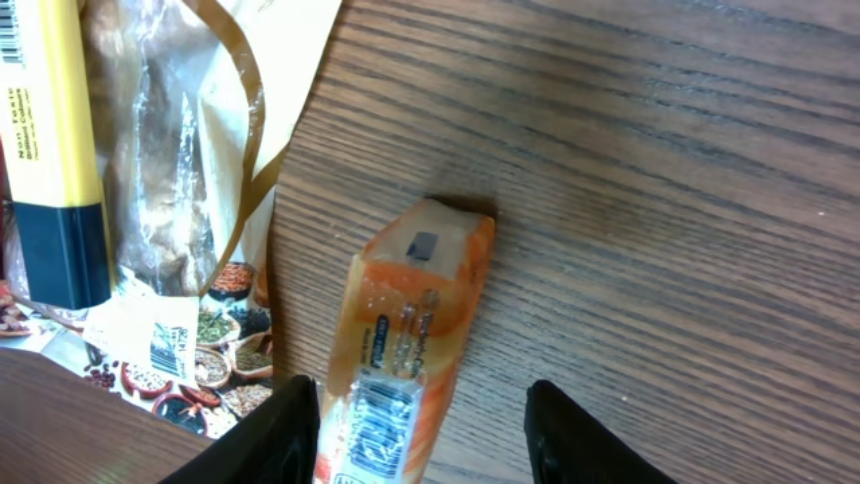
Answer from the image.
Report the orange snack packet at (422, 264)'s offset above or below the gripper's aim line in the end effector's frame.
The gripper should go 1.1 inches up.
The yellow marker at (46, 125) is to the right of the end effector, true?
no
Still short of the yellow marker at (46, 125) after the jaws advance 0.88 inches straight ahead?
yes
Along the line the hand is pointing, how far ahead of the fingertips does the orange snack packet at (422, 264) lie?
0.3 inches from the fingertips.
